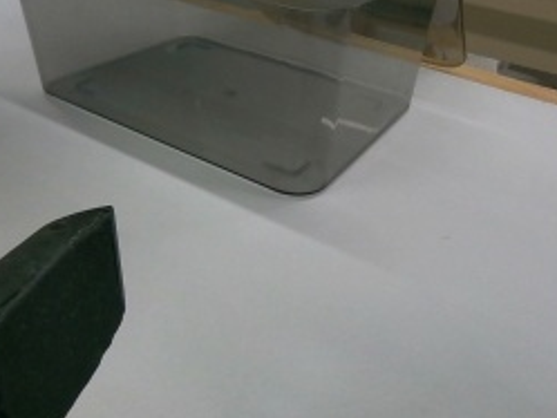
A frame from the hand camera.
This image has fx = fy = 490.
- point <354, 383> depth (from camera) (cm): 17
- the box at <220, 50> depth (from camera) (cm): 23
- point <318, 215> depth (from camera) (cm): 25
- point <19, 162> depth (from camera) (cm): 27
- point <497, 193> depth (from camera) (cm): 27
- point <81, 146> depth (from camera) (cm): 29
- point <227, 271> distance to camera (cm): 22
